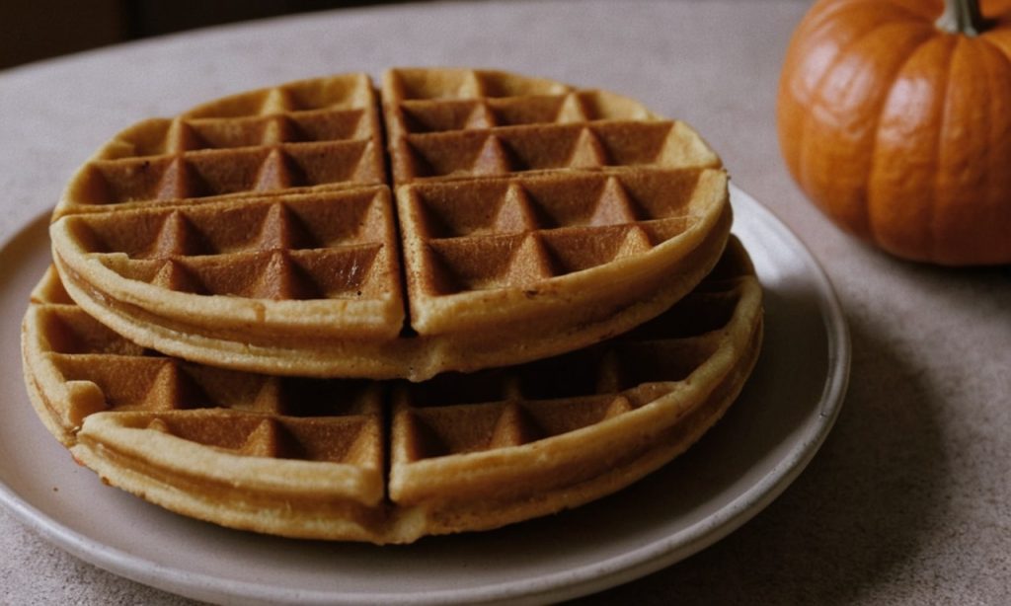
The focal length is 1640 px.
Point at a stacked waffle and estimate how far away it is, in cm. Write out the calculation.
Location: (392, 296)
Edge pixels: (24, 332), (756, 280)
Size in the image = sqrt((756 - 24)**2 + (332 - 280)**2) = 734 px
Physical size ~ 18.3 cm
Distance = focal length * physical size / size in the image = 1640 * 18.3 / 734 = 40.9 cm
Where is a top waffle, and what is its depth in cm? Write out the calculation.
Location: (405, 241)
Edge pixels: (55, 241), (728, 205)
Size in the image = sqrt((728 - 55)**2 + (241 - 205)**2) = 674 px
Physical size ~ 17.8 cm
Distance = focal length * physical size / size in the image = 1640 * 17.8 / 674 = 43.3 cm
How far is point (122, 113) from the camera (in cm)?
62.7
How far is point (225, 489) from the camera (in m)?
0.373
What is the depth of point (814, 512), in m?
0.416
